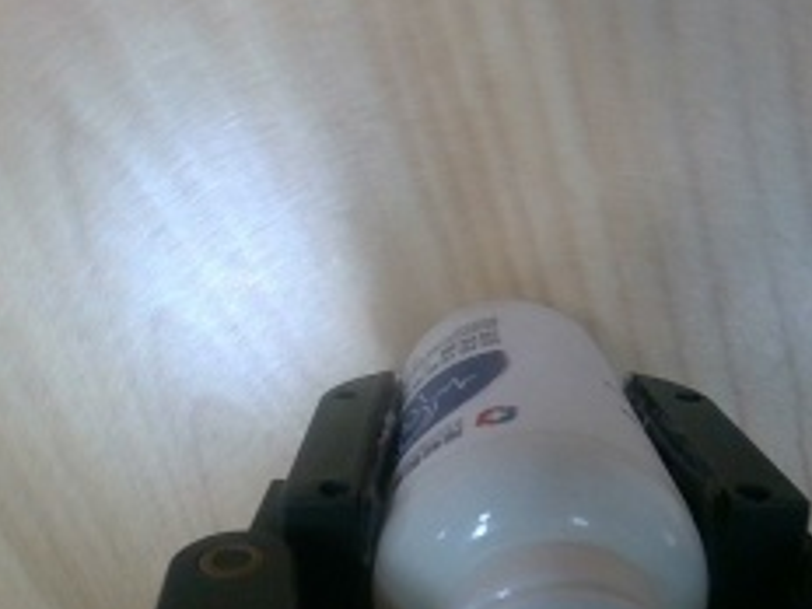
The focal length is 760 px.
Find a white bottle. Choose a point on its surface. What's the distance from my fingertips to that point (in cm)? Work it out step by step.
Where the fingertips would meet: pixel (493, 449), depth: about 11.2 cm
White bottle: pixel (540, 589), depth: about 6.2 cm
Forward = object depth - fingertip depth = 6.2 - 11.2 = -5.0 cm
Right of the fingertips: about 0.0 cm
Down from the fingertips: about 0.9 cm
Total distance = sqrt(forward^2 + right^2 + down^2) = sqrt((-5.0)^2 + 0.0^2 + 0.9^2) = 5.1 cm
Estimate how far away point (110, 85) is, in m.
0.109
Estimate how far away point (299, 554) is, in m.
0.076
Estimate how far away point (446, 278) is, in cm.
11.9
